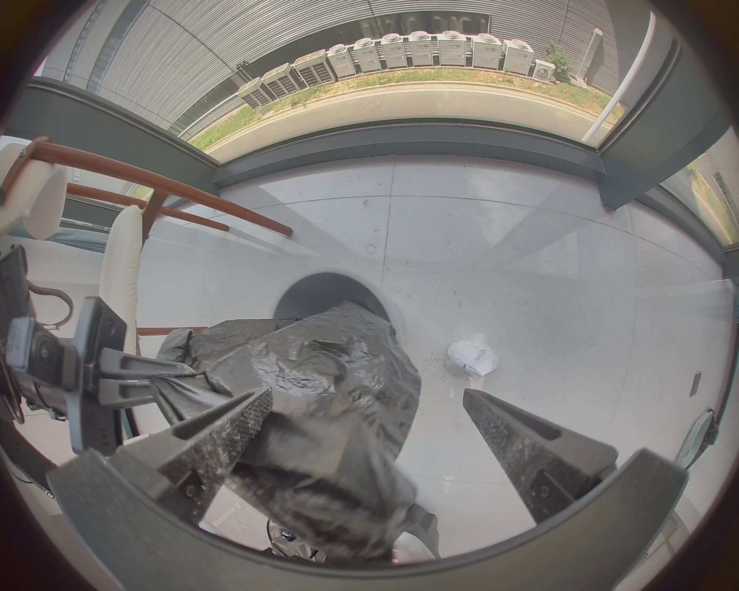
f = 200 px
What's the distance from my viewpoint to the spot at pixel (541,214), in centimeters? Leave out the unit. 40.2
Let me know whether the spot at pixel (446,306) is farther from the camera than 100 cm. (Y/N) N
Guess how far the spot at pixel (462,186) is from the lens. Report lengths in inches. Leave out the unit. 18.2
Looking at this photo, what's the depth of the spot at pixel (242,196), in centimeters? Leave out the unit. 67.7
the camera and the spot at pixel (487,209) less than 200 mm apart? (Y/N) N
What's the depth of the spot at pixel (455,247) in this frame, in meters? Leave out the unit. 0.467
